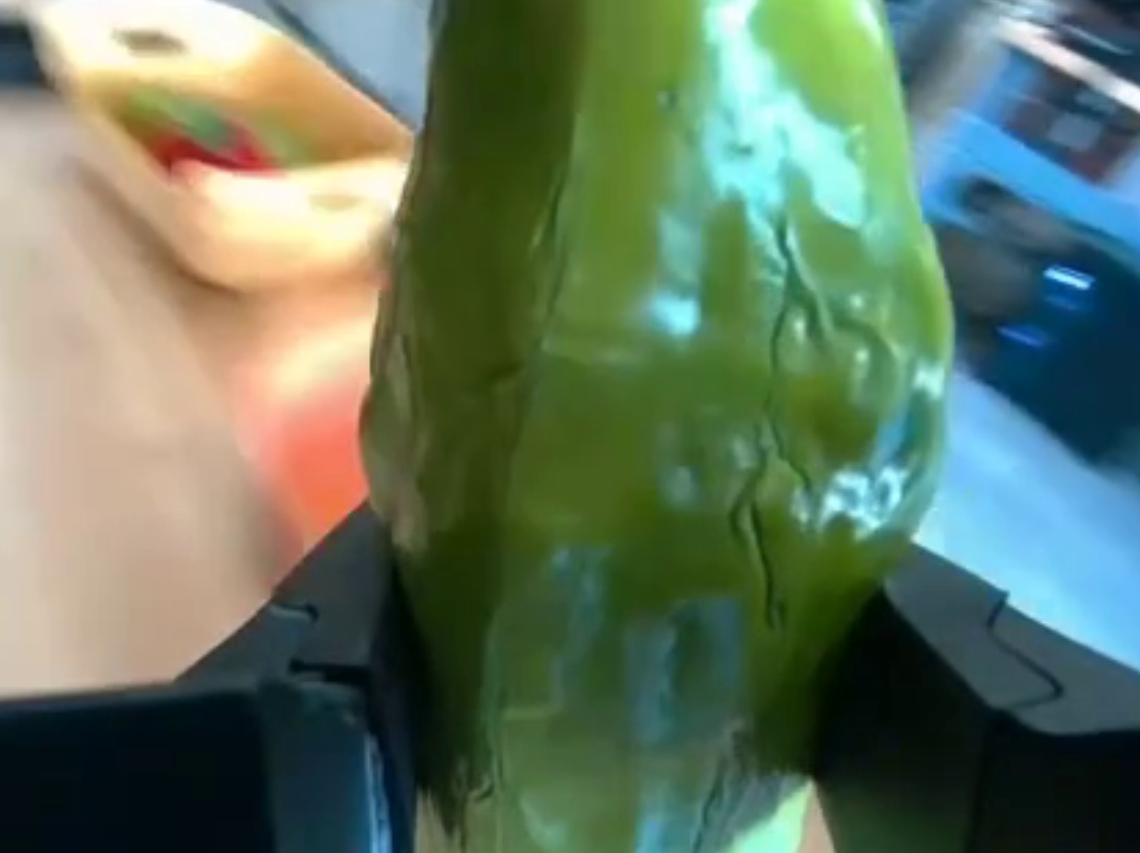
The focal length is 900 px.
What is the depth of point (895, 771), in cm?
7.2
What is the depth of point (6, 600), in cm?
32.0
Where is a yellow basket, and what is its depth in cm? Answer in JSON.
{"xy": [258, 227], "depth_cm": 46.9}
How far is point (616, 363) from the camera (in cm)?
6.6
